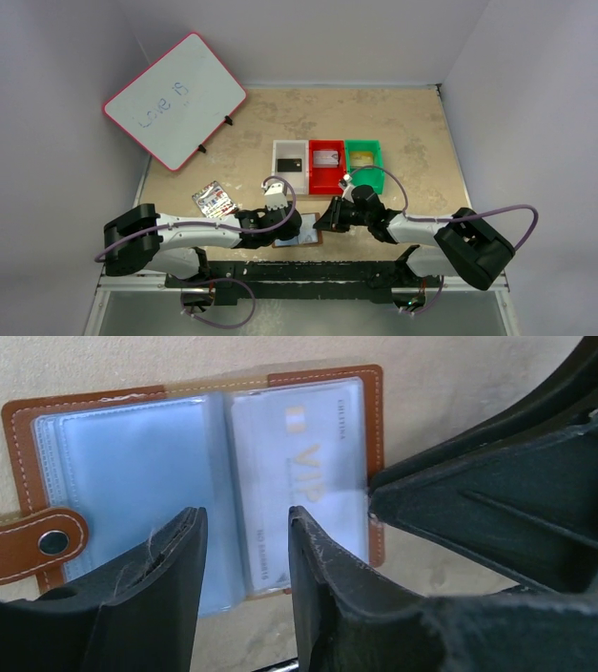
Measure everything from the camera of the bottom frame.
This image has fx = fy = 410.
the pale card near (301, 471) lateral displacement from the gripper axis:
Right: 0.023 m
the brown card holder near (19, 429) side-to-side offset from the gripper axis:
Left: 0.082 m
forward reach from fingertips to the brown card holder near (19, 429):
0.022 m
forward distance from the jaw tips along the tool axis to the pale card near (301, 471):
0.034 m
